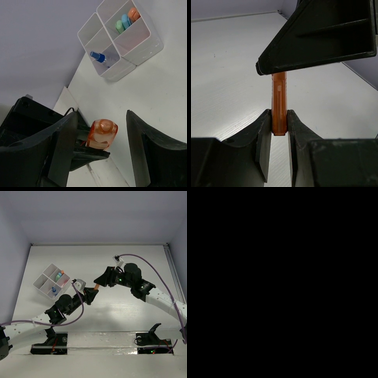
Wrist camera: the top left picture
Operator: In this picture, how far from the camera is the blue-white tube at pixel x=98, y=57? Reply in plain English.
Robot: Close to 41.1 cm.
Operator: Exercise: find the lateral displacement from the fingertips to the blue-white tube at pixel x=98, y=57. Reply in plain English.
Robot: 1.6 cm left, roughly.
